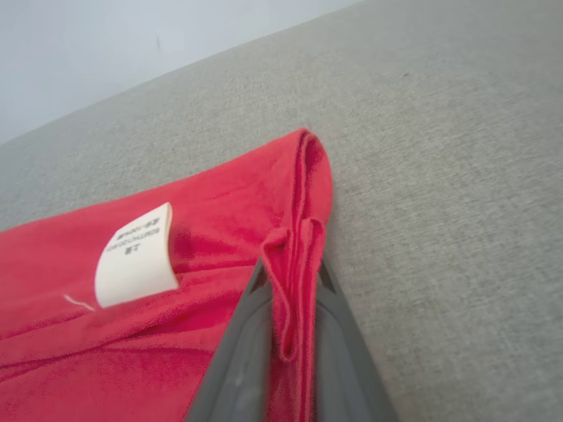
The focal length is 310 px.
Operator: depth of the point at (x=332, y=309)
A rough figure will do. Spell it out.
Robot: seventy millimetres
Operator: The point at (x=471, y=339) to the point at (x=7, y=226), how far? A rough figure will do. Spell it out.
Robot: two hundred thirty-three millimetres
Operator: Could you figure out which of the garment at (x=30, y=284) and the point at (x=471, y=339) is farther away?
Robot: the garment at (x=30, y=284)
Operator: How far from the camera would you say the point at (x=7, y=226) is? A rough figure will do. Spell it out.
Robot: one hundred eighty millimetres
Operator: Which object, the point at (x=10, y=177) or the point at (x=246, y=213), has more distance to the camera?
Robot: the point at (x=10, y=177)
